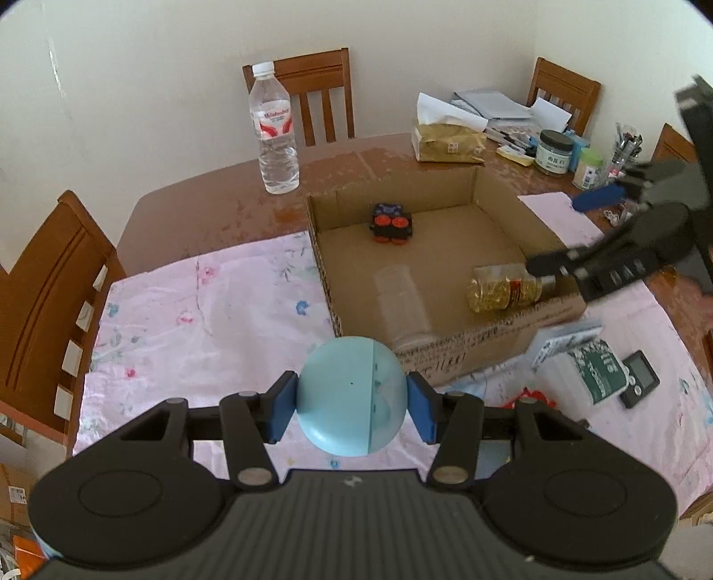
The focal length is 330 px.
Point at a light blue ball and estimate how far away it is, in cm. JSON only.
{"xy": [352, 397], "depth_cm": 13.2}
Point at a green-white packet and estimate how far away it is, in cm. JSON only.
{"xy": [597, 366], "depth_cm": 23.8}
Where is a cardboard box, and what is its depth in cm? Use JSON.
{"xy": [468, 353], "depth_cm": 25.4}
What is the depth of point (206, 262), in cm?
41.7
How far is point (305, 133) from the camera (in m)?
1.140
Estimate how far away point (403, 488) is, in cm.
5.6
